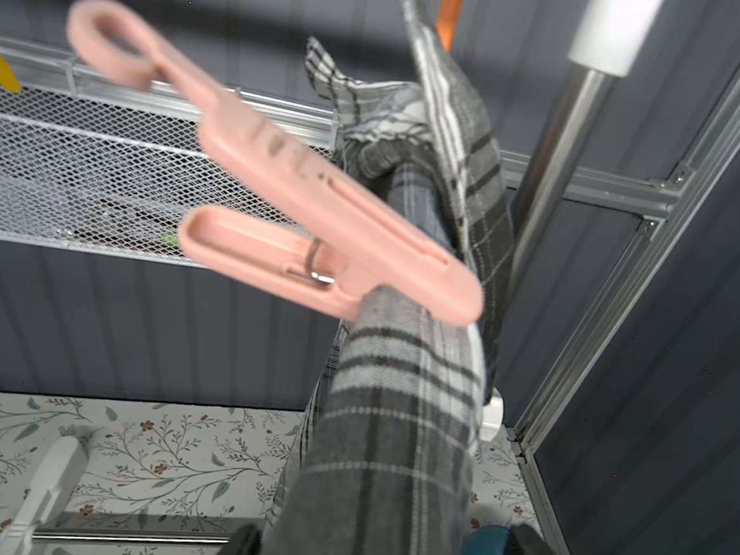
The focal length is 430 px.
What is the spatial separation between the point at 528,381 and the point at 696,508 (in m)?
0.29

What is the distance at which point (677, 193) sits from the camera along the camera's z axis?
0.50 m

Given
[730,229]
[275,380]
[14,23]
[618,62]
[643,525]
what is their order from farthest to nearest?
[275,380] → [643,525] → [730,229] → [14,23] → [618,62]

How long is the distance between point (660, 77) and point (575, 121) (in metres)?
0.38

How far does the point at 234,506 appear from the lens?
572mm

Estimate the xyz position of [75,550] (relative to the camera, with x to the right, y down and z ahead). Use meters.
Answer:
(-0.346, 0.302, 0.501)

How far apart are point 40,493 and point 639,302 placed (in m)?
0.79

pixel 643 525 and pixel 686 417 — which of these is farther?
pixel 643 525

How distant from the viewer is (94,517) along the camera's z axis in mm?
535

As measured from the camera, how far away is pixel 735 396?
1.369 ft

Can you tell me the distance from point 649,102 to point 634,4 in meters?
0.39

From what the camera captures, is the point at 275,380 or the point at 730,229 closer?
the point at 730,229

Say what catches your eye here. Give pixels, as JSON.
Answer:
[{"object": "pink clothespin", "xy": [276, 177]}, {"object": "grey plaid shirt", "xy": [395, 435]}, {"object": "white mesh tray", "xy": [20, 165]}]

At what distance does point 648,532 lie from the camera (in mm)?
494

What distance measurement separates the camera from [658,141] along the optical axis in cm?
48.4

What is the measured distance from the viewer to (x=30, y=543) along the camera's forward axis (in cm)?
47.2

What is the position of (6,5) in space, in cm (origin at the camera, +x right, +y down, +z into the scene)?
(-31.0, -21.6, 39.6)

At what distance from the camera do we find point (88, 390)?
2.165ft
